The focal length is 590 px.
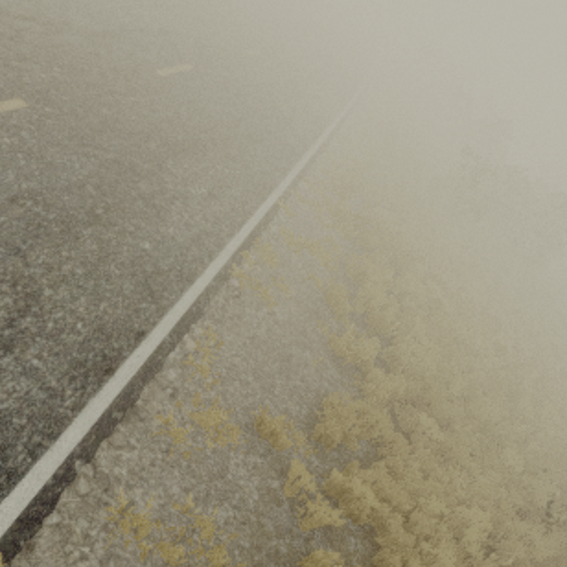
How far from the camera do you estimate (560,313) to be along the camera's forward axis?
24.8 m

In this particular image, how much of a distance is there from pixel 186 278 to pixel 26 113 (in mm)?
3314

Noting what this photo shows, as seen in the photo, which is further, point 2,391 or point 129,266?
point 129,266

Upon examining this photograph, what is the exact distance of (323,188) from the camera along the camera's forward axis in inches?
654

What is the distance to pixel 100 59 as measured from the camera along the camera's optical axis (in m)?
12.3

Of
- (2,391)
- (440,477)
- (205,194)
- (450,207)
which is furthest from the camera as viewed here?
(450,207)

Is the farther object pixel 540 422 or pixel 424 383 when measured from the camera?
pixel 540 422

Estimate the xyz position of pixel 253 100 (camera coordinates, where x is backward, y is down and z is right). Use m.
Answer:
(-17.45, -4.96, -0.83)

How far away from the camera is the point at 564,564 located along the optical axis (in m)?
9.39

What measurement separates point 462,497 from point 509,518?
2.60ft

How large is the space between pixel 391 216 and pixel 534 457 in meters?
8.23

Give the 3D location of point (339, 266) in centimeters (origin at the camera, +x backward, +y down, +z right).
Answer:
(-1343, -31, 127)

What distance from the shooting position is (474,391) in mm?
12509

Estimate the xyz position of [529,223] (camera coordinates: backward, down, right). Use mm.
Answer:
(-28888, -2664, 11770)

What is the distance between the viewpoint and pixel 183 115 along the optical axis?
13.1m

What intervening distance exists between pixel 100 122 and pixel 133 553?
749cm

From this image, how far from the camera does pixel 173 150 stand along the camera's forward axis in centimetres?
1150

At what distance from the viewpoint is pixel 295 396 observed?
8.53 m

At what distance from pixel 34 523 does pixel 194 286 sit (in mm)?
4537

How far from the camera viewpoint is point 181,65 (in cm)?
1540

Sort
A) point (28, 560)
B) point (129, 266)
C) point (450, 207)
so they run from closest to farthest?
1. point (28, 560)
2. point (129, 266)
3. point (450, 207)

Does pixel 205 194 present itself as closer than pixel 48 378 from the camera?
No
